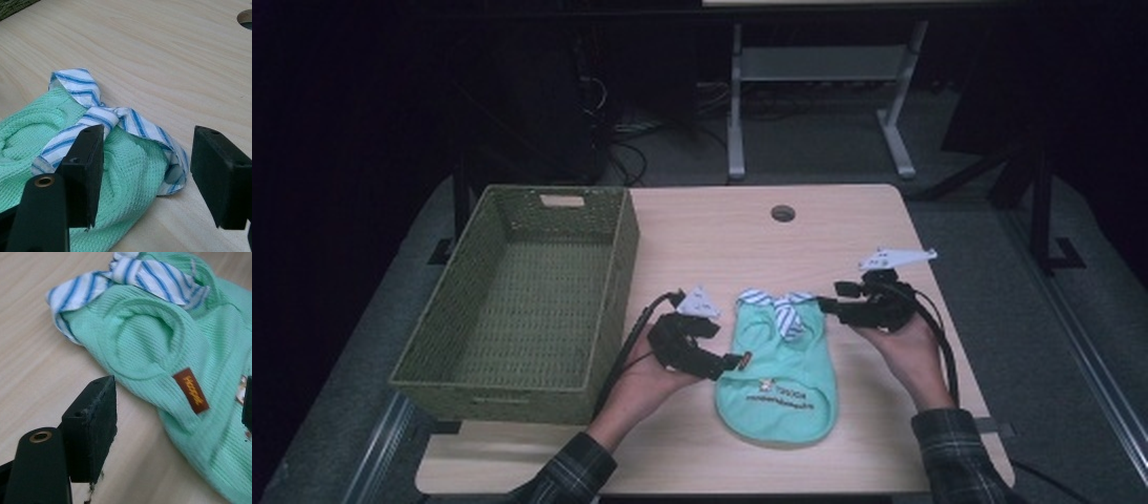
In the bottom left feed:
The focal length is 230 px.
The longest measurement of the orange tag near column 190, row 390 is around 0.03 m.
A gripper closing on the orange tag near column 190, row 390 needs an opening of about 0.01 m.
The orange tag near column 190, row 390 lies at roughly 0.15 m from the camera.
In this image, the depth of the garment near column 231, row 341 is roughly 0.18 m.
